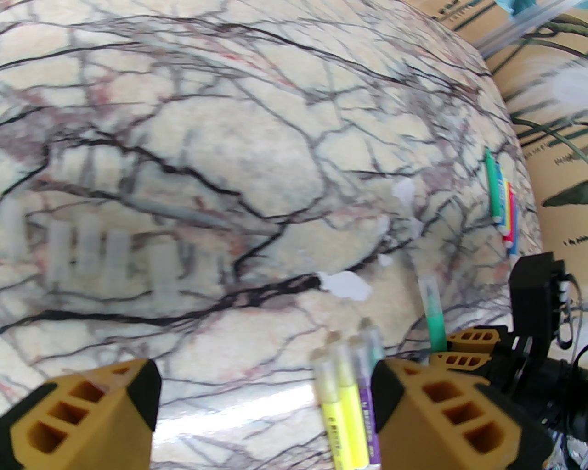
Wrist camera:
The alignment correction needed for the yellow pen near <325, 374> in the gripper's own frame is 49 mm to the right and 101 mm down.
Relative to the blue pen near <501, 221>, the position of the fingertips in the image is lower.
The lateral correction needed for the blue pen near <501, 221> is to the right.
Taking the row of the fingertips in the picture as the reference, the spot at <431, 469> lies below it.
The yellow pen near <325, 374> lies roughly 129 mm from the fingertips.
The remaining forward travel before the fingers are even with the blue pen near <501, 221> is 229 mm.
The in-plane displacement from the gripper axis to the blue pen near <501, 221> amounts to 352 mm to the right and 66 mm down.
